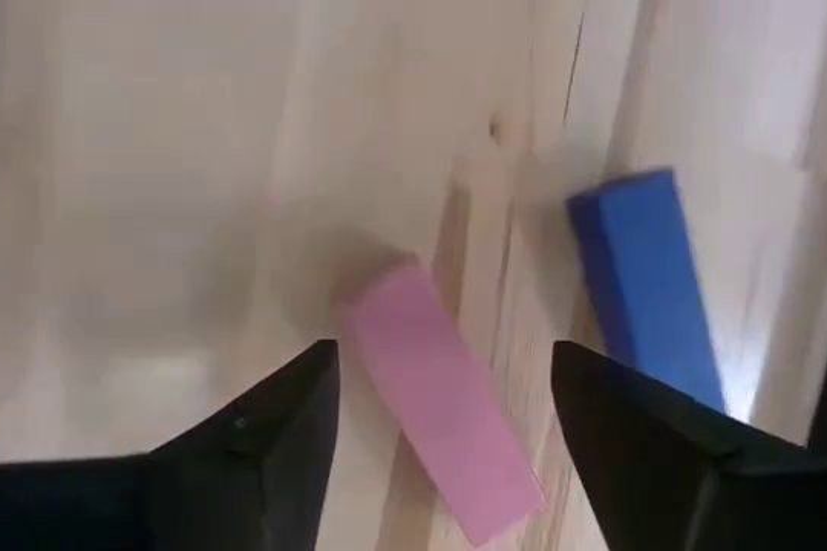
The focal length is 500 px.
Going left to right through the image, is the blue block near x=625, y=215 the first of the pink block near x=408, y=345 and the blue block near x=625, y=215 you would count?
No

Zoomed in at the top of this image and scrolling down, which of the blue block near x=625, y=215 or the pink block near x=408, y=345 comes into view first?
The blue block

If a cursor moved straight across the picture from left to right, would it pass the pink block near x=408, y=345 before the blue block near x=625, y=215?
Yes

